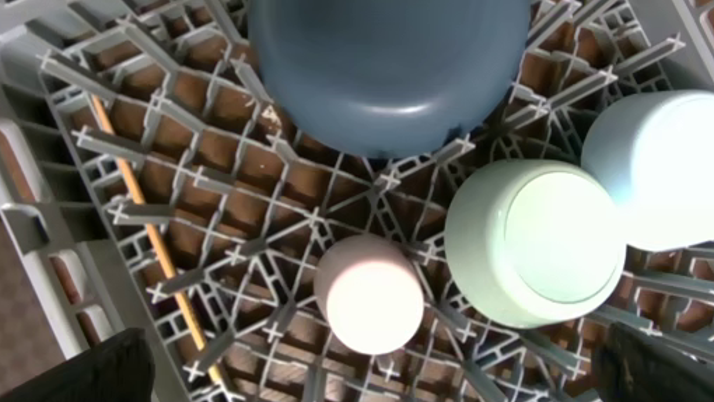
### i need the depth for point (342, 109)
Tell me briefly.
It's about 287 mm away.

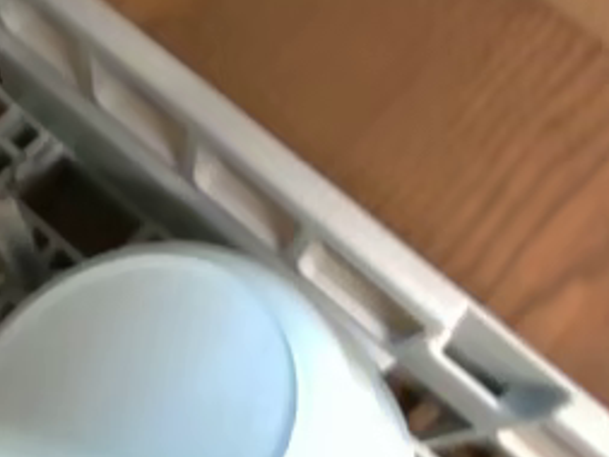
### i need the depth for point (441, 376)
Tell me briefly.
It's about 216 mm away.

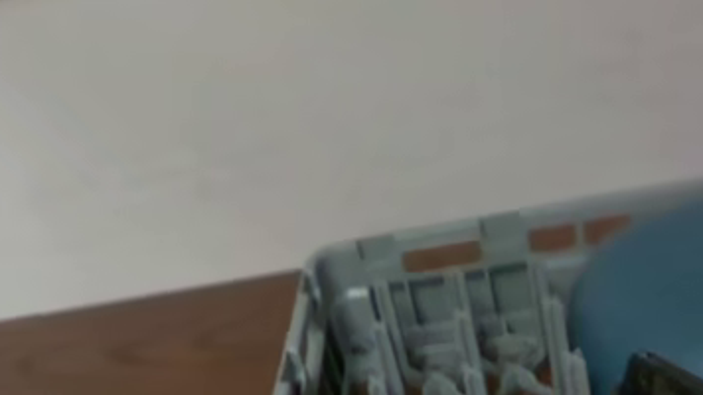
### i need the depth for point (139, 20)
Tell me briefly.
It's about 607 mm away.

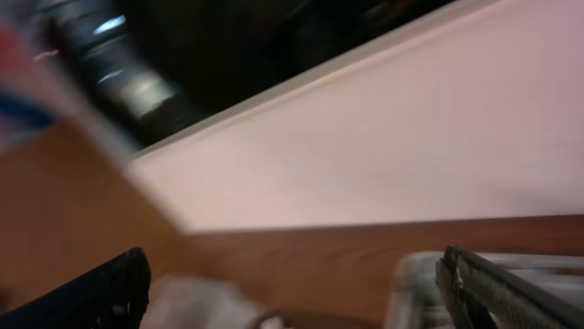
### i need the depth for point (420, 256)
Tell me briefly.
It's about 458 mm away.

